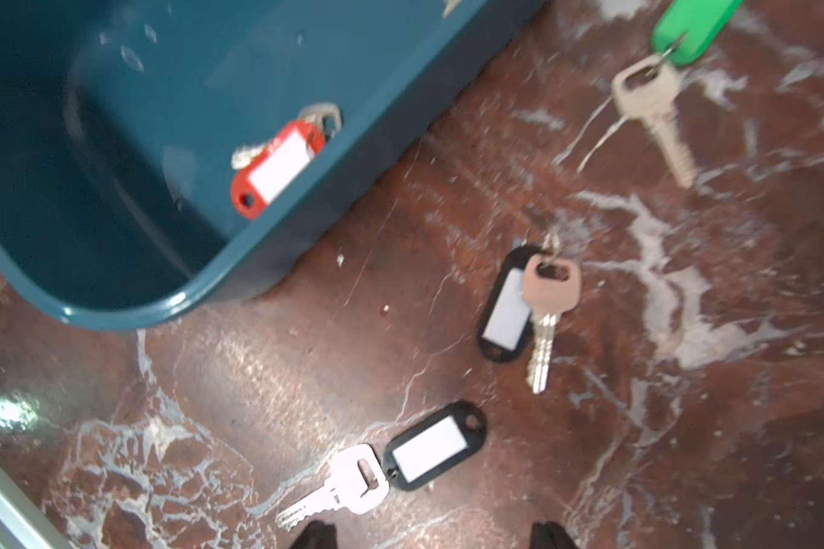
Select true or false: the black-tagged key @ [446, 437] is to the left of the red tag @ [265, 178].
(A) false
(B) true
Answer:
A
Sorting the red tag @ [265, 178] and the black-tagged key @ [446, 437] by pixel row counted from the top, largest first, which ends up first in the list: the red tag @ [265, 178] or the black-tagged key @ [446, 437]?
(A) the red tag
(B) the black-tagged key
Answer:
B
Would a robot that believes the red tag @ [265, 178] is further right than the black-tagged key @ [446, 437] in this view be mistaken?
(A) yes
(B) no
Answer:
A
